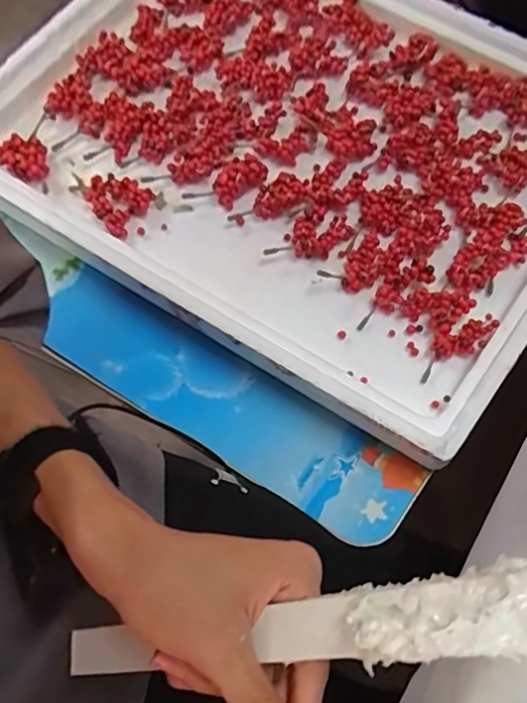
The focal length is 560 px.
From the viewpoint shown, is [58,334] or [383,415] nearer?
[383,415]

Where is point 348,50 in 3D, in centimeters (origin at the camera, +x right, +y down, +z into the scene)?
(10.5, -32.2, 70.3)

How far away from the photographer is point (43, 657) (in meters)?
0.341

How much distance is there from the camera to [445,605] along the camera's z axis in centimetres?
17.4

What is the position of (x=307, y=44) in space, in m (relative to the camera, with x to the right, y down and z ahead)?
(0.059, -0.323, 0.703)

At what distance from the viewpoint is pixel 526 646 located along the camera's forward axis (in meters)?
0.154

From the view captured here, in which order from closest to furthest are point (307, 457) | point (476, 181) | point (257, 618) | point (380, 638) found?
point (380, 638), point (257, 618), point (307, 457), point (476, 181)

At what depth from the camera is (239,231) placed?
607 millimetres

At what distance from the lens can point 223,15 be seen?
740 millimetres

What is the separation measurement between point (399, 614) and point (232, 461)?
0.333 metres

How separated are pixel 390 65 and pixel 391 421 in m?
0.434

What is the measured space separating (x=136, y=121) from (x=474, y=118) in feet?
1.152

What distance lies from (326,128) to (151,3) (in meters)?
0.280

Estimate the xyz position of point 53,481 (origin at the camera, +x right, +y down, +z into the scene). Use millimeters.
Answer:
(-98, 66, 281)

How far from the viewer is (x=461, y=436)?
0.441 metres

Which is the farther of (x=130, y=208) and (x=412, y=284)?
(x=130, y=208)

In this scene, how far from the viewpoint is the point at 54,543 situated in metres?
0.314

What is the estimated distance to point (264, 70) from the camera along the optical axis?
2.245 ft

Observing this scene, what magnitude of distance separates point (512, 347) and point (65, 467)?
369mm

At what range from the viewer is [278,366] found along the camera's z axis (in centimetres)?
49.4

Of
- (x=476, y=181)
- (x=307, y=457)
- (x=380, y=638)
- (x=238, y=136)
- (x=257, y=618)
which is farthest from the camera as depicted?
(x=238, y=136)

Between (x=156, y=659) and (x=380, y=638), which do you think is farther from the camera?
(x=156, y=659)

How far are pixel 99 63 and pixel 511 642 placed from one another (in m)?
0.725
